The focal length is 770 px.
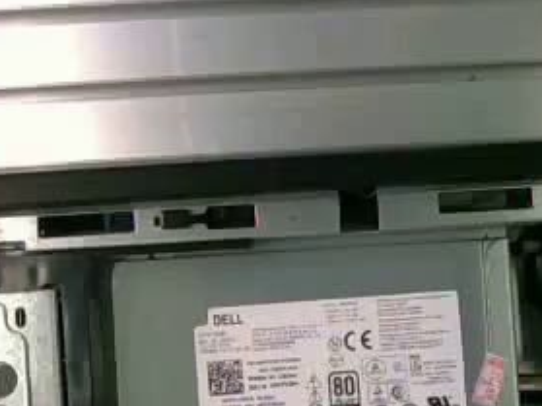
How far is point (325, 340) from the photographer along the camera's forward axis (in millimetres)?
219

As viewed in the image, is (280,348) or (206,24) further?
(206,24)

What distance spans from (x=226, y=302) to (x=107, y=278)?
3.4 centimetres

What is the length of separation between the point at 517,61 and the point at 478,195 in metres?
0.198

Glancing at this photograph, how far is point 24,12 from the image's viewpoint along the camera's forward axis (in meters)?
0.400

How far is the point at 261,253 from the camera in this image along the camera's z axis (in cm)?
22.2

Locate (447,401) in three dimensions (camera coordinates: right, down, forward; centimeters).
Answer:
(5.1, 5.7, 21.6)

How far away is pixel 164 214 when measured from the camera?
21.5 cm

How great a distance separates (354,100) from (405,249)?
18.0 centimetres

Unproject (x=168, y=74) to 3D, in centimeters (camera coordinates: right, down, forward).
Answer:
(-5.1, -6.3, 39.4)

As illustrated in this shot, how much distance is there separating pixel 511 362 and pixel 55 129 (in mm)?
262

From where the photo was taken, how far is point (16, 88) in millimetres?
396

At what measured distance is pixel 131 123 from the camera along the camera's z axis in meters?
0.391

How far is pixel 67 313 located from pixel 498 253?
12.3cm

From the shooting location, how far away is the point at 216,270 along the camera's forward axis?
0.728ft

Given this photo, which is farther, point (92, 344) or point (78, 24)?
point (78, 24)

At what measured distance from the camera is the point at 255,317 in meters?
0.220

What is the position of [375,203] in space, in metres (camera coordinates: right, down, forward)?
(0.030, 0.000, 0.216)

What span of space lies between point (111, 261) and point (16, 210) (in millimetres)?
29

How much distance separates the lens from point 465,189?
0.701 ft

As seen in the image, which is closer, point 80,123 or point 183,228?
point 183,228
